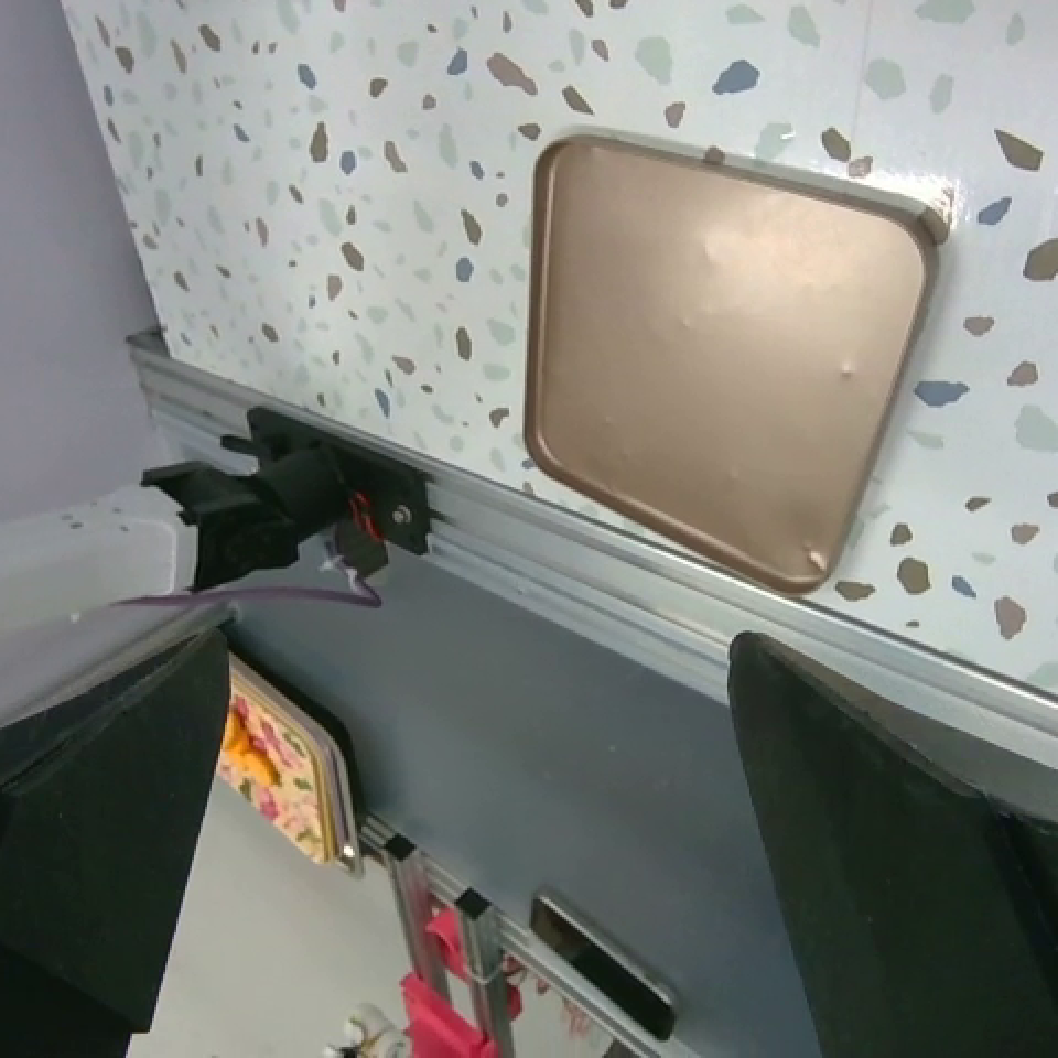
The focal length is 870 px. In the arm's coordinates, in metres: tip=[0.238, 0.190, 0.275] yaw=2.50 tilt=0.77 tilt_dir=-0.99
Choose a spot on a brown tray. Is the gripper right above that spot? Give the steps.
Brown tray: at (724, 314)
Spot straight below the gripper: (984, 262)
Gap right in the picture ≈ -0.096 m
Gap up in the picture ≈ -0.045 m
Picture right, in the arm's axes = (cos(yaw), sin(yaw)) = (cos(2.50), sin(2.50)) = (-0.801, 0.598)
Picture up, in the arm's axes = (-sin(yaw), cos(yaw)) = (-0.598, -0.801)
Move = gap right · picture right + gap up · picture up = -0.096 · (-0.801, 0.598) + (-0.045) · (-0.598, -0.801) = (0.104, -0.021) m
Goal = tip + move = (0.238, 0.190) + (0.104, -0.021) = (0.342, 0.169) m
Distance to move = √(0.104² + (-0.021)²) = 0.106 m
Lined up (within 0.02 m)? 0.106 ≥ 0.02, so no
